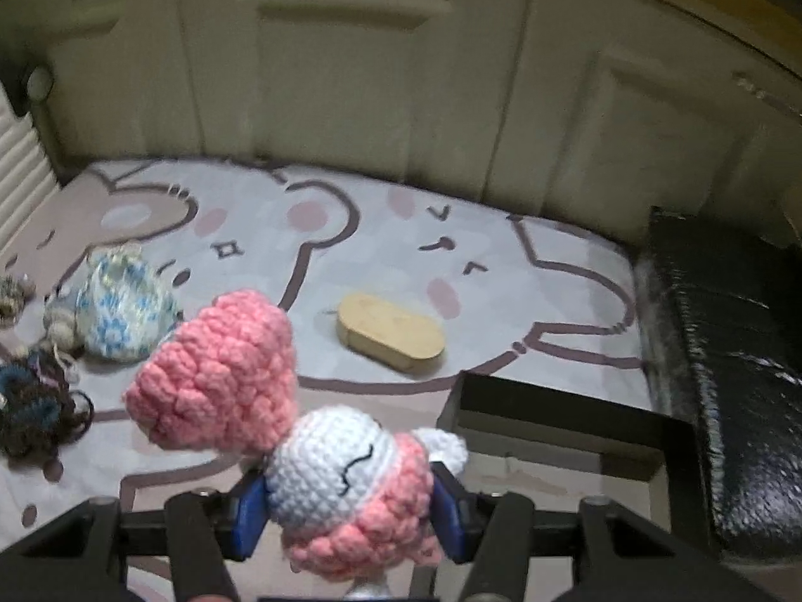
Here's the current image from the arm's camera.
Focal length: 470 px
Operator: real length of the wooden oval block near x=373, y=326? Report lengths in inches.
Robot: 3.5
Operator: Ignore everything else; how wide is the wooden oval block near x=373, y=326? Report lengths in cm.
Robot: 4.8
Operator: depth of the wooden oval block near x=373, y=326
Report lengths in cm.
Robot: 37.8
